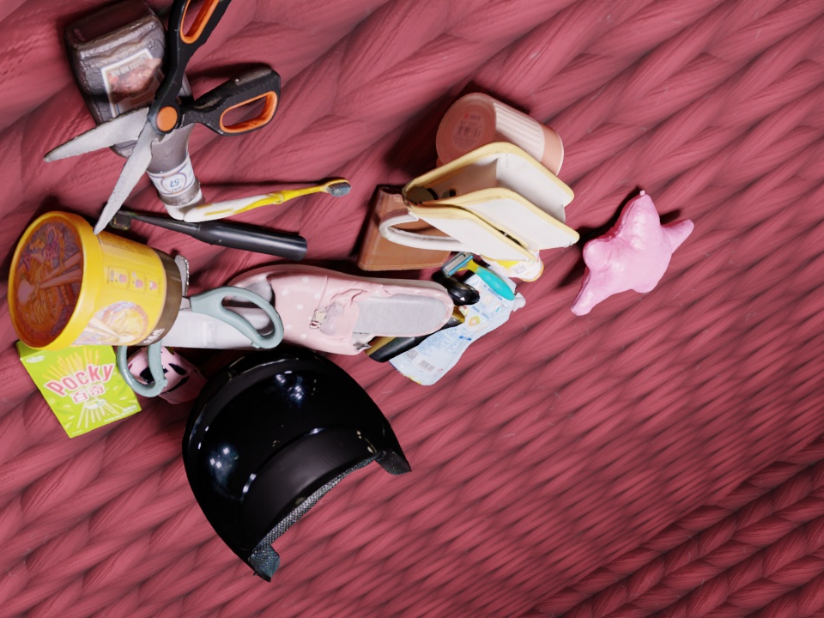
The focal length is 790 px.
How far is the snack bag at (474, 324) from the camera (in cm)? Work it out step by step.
Edge pixels: (418, 384), (519, 293)
Physical span parallel to the image plane ≈ 18.1 cm
Span in pixels = √((519 - 418)² + (384 - 293)²) = 136 px
Distance = focal length · physical span / span in pixels = 790 · 18.1 / 136 = 105.1 cm
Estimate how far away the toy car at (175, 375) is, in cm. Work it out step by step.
Edge pixels: (136, 351), (196, 396)
Physical span parallel to the image plane ≈ 8.5 cm
Span in pixels = √((196 - 136)² + (396 - 351)²) = 75 px
Distance = focal length · physical span / span in pixels = 790 · 8.5 / 75 = 89.5 cm
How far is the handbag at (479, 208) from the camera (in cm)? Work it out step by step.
Edge pixels: (402, 196), (574, 196)
Physical span parallel to the image plane ≈ 17.4 cm
Span in pixels = 574 - 402 = 172 px
Distance = focal length · physical span / span in pixels = 790 · 17.4 / 172 = 79.9 cm
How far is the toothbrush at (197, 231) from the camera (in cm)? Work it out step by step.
Edge pixels: (115, 214), (307, 248)
Physical span parallel to the image plane ≈ 18.8 cm
Span in pixels = √((307 - 115)² + (248 - 214)²) = 195 px
Distance = focal length · physical span / span in pixels = 790 · 18.8 / 195 = 76.2 cm
